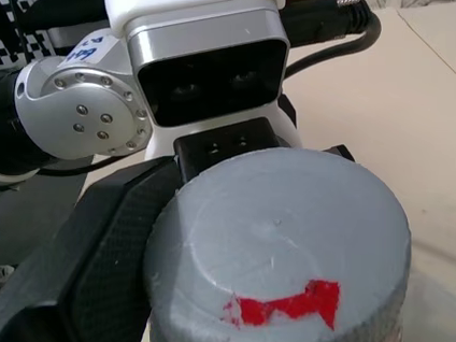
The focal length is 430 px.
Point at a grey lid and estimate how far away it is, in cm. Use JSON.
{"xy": [272, 221], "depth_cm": 7.5}
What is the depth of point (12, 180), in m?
0.25
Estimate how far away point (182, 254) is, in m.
0.07
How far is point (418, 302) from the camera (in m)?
0.26
